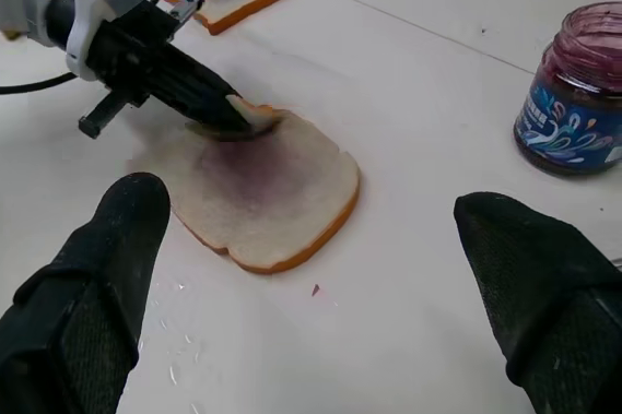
- what depth is the jam jar at
Tell me briefly.
- It's 22.3 centimeters away.
- Width across the bread slice @ column 266, row 199, please. Tell me briefly.
- Close to 10.2 centimeters.
- How far back from the lens is the bread slice @ column 266, row 199? Tell me briefly.
- Close to 25.3 centimeters.
